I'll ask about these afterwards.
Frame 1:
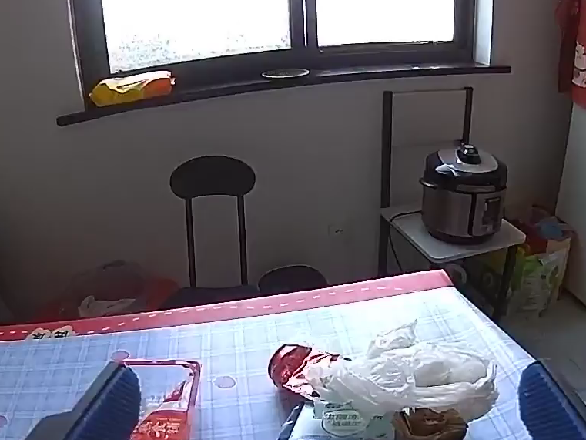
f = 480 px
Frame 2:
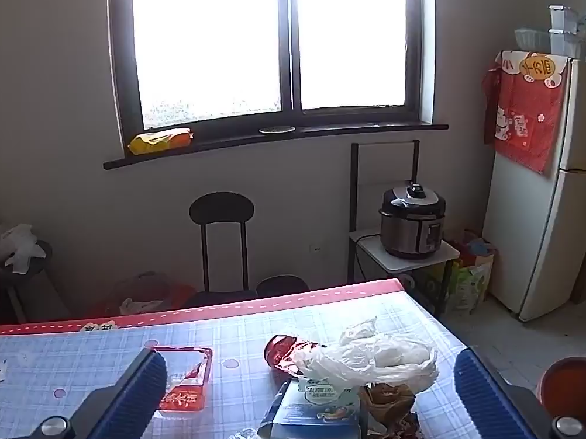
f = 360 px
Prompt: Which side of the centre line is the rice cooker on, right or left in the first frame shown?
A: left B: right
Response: B

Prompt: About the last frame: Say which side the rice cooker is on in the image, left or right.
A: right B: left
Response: A

